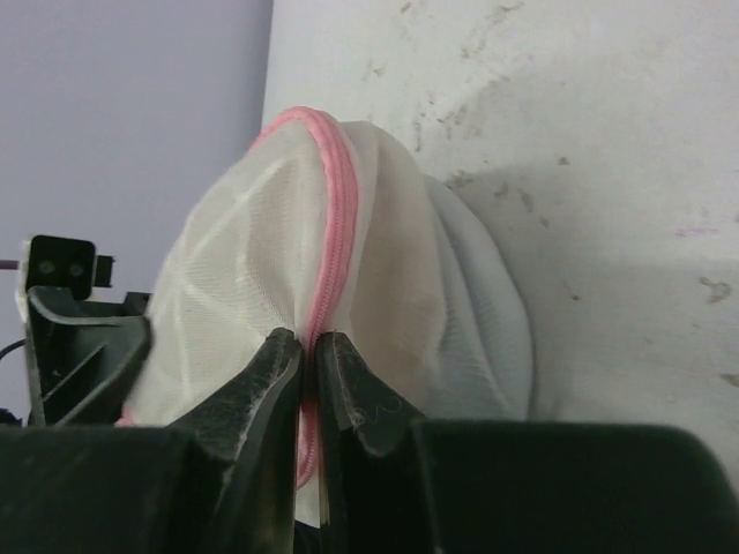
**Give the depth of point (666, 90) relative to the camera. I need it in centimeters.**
I'd estimate 15.6 centimeters.

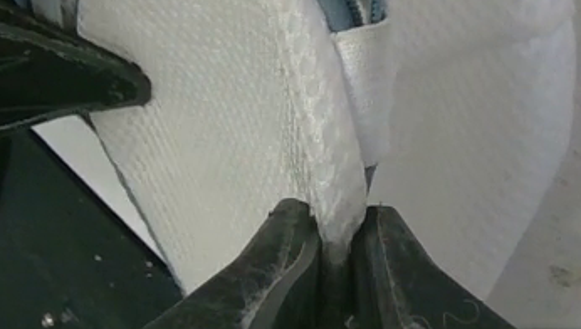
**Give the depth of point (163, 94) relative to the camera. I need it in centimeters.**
I'd estimate 20.9 centimeters.

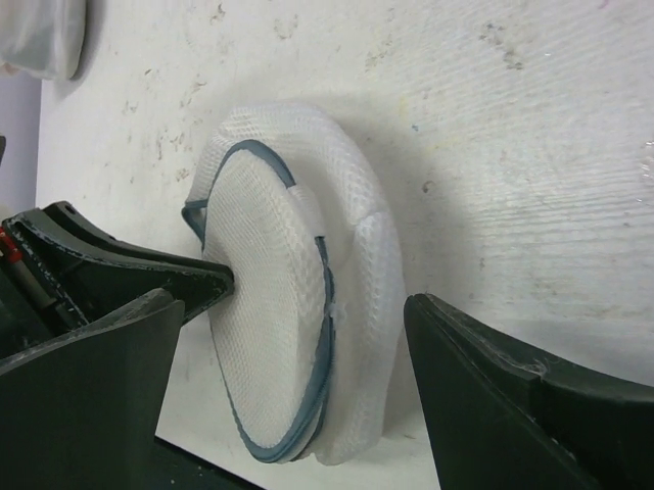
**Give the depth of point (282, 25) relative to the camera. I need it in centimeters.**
I'd estimate 29.7 centimeters.

